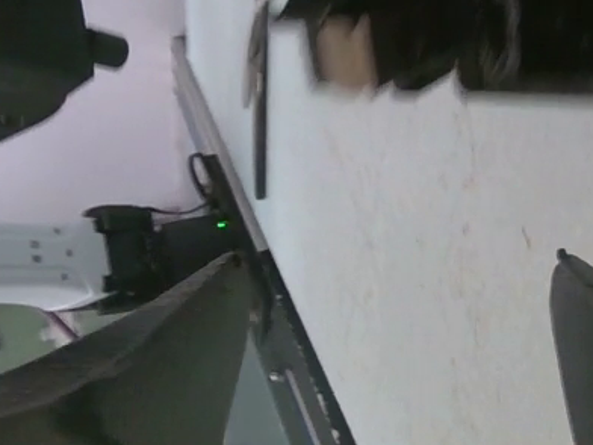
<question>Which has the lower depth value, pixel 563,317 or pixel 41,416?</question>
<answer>Pixel 41,416.</answer>
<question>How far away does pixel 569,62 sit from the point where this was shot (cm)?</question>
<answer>8.4 centimetres, roughly.</answer>
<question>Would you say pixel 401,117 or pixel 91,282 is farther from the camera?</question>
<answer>I'd go with pixel 91,282.</answer>
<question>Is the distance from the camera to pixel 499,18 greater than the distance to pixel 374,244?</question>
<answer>no</answer>
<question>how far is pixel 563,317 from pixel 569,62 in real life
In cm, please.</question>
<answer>Approximately 5.9 centimetres.</answer>
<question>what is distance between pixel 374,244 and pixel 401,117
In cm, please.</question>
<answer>The distance is about 7.7 centimetres.</answer>
